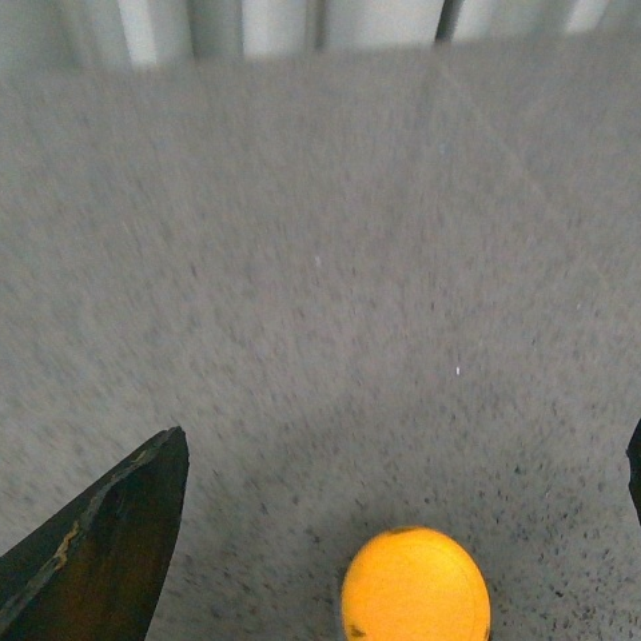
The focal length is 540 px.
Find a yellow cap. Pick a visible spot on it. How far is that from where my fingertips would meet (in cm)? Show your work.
Where the fingertips would meet: at (397, 441), depth: about 10.2 cm
Yellow cap: at (411, 588), depth: about 11.4 cm
Ahead = object depth - fingertip depth = 11.4 - 10.2 = 1.2 cm
Right of the fingertips: about 0.4 cm
Down from the fingertips: about 3.4 cm
Straight-line distance = sqrt(ahead^2 + right^2 + down^2) = sqrt(1.2^2 + 0.4^2 + 3.4^2) = 3.6 cm
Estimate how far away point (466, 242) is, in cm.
30.3
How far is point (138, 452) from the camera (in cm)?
8.9
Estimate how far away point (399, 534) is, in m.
0.125
